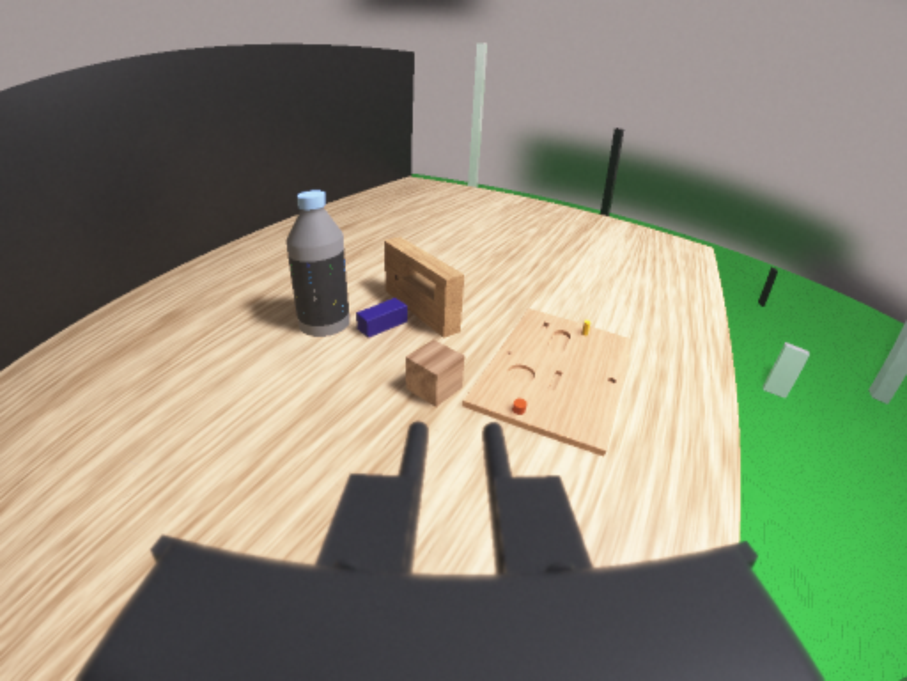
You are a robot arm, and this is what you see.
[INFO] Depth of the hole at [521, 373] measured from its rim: 0.2 inches
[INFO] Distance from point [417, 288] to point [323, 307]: 4.6 inches
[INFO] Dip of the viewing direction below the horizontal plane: 34°
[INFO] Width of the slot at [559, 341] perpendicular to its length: 0.8 inches
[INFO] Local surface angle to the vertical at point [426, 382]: 1°
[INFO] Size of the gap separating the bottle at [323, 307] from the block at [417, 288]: 2.8 inches
